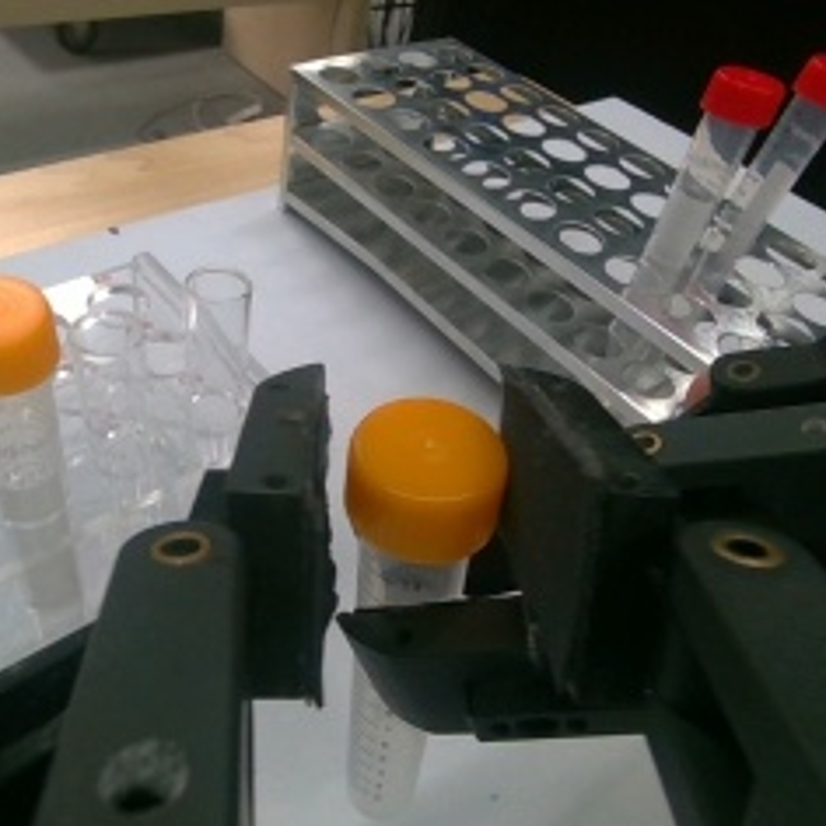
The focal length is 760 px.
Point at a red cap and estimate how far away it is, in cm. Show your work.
Pixel: (747, 92)
Edge pixels: (710, 85), (780, 108)
Apparent size = sqrt((780 - 710)**2 + (108 - 85)**2) = 74 px
Real size ~ 2.1 cm
Depth = focal length * real size / apparent size = 760 * 2.1 / 74 = 21.6 cm
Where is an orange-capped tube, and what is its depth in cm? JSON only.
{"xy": [425, 460], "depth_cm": 9.9}
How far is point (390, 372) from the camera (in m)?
0.317
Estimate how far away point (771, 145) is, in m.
0.270
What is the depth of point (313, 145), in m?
0.350
